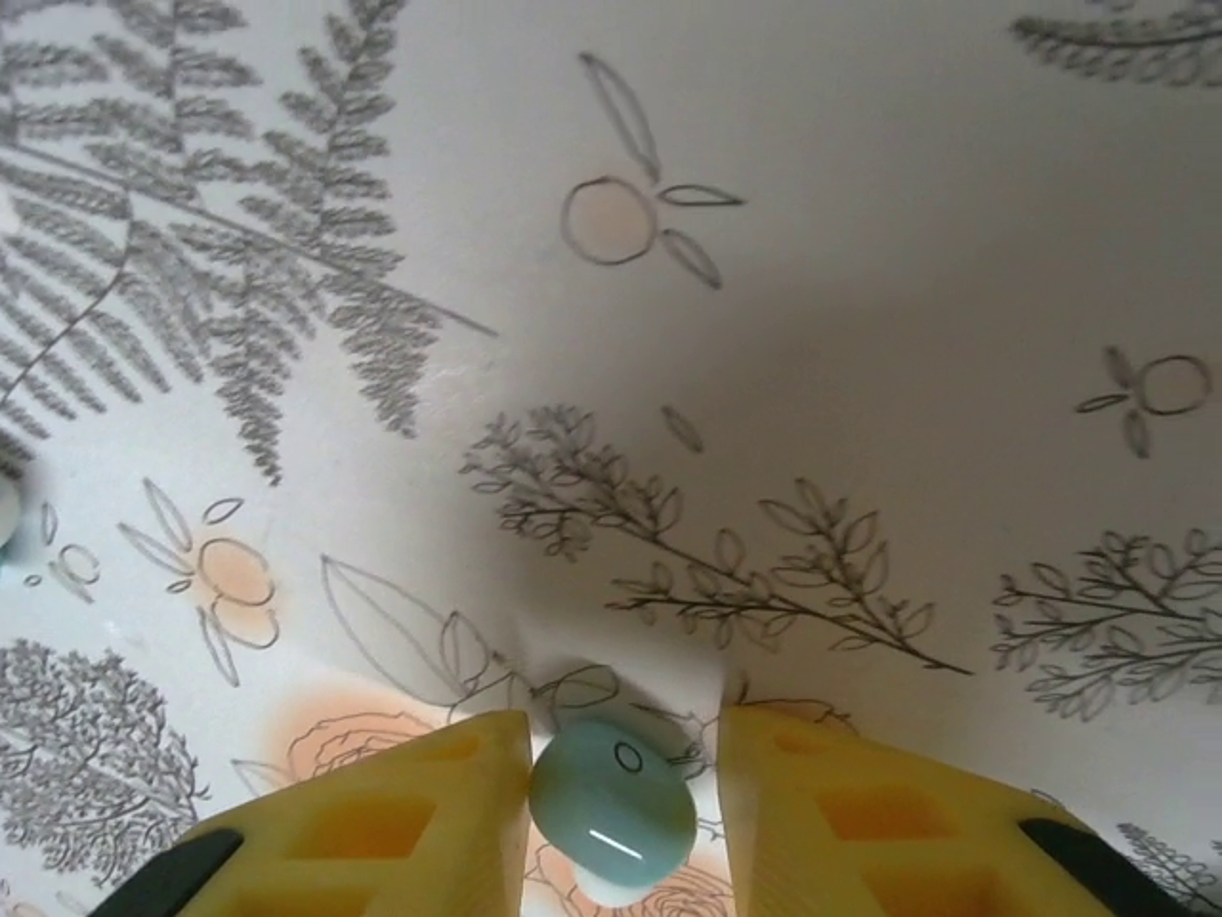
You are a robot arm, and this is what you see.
Prompt: Jaw opening for the mint-teal earbud near (611, 812)? Answer in centimetres.
Response: 2 cm.

Prompt: From where this photo was taken, how far away is the mint-teal earbud near (611, 812)? Answer in centimetres.
Response: 9 cm.

